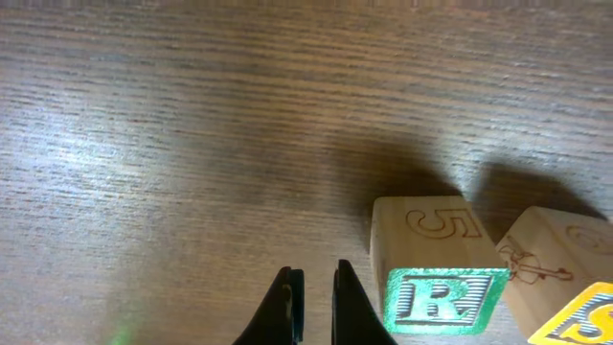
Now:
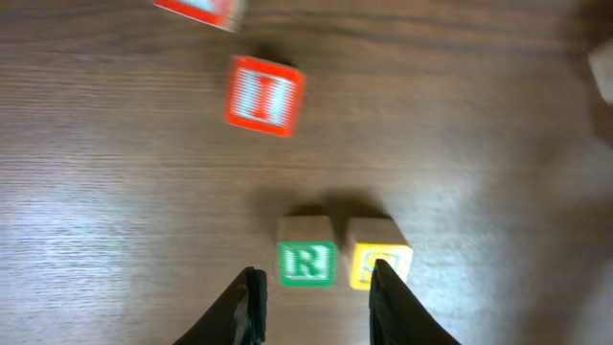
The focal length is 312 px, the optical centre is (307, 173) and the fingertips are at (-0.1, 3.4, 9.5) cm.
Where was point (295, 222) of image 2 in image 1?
[405, 207]
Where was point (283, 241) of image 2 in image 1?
[397, 261]
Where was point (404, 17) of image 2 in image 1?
out of view
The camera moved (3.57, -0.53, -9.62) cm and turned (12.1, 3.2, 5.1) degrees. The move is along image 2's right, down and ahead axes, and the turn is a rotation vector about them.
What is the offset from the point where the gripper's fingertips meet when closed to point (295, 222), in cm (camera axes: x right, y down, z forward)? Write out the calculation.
In image 1: (405, 207)
Lens distortion: small
Corrected for the turn = (405, 207) rotated by (-12.1, -3.2, -5.1) degrees = (396, 267)
Shift in x = 396 - 295 = 101 px
Pixels from centre = 396 - 307 = 89 px
Depth = (focal length · move right - pixels from centre · move ahead) / shift = (312 · 3.57 - 89 · (-9.62)) / 101 = (1113.84 - (-856.18)) / 101 = 1970.02 / 101 = 19.5 cm
Right of the camera = (x - centre x) · depth / focal length = (295 - 307) · 19.5 / 312 = -0.8 cm
Down from the camera = (y - centre y) · depth / focal length = (222 - 173) · 19.5 / 312 = 3.1 cm
Offset = (right, down, depth) - fingertips = (-0.8, 3.1, 19.5) - (-0.1, 3.4, 9.5) = (-0.7, -0.3, 10.0) cm
Between the fingers? no
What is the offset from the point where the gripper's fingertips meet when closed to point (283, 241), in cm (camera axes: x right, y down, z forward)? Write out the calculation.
In image 1: (397, 261)
Lens distortion: small
Corrected for the turn = (397, 261) rotated by (-12.1, -3.2, -5.1) degrees = (396, 327)
Shift in x = 396 - 283 = 113 px
Pixels from centre = 396 - 307 = 89 px
Depth = (focal length · move right - pixels from centre · move ahead) / shift = (312 · 3.57 - 89 · (-9.62)) / 113 = (1113.84 - (-856.18)) / 113 = 1970.02 / 113 = 17.4 cm
Right of the camera = (x - centre x) · depth / focal length = (283 - 307) · 17.4 / 312 = -1.3 cm
Down from the camera = (y - centre y) · depth / focal length = (241 - 173) · 17.4 / 312 = 3.8 cm
Offset = (right, down, depth) - fingertips = (-1.3, 3.8, 17.4) - (-0.1, 3.4, 9.5) = (-1.2, 0.4, 7.9) cm
Between the fingers? no
